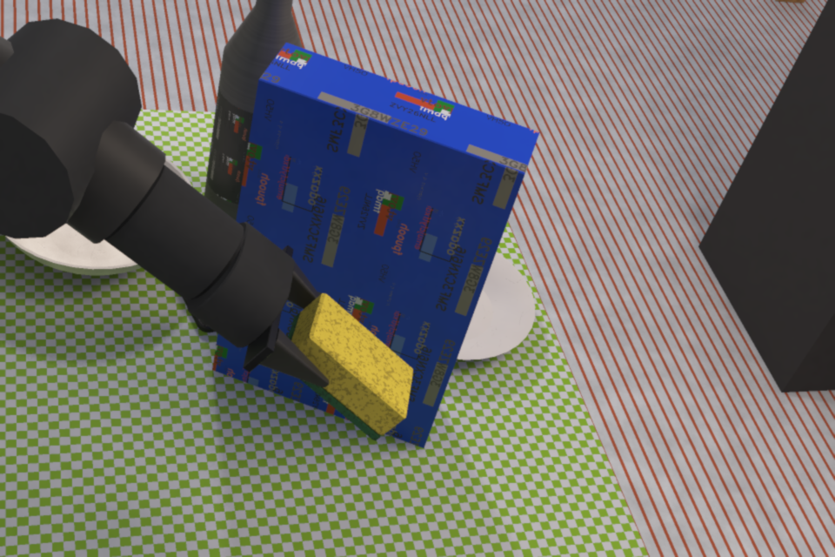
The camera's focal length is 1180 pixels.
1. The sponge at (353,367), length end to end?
10.4 cm
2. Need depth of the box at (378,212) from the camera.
87.5 cm
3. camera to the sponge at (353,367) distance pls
78.2 cm
